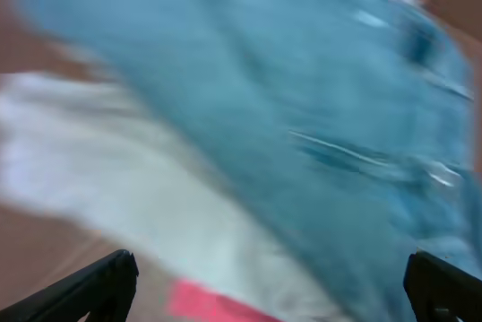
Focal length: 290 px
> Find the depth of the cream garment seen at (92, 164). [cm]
30.4 cm
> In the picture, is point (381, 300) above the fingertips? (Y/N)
N
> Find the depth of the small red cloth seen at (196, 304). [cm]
27.2 cm
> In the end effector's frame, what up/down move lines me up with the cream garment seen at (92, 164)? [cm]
down: 5.9 cm
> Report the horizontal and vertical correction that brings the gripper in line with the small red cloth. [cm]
left: 7.0 cm, down: 16.5 cm
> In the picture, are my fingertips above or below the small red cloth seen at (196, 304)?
above
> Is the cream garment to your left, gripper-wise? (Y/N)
Y
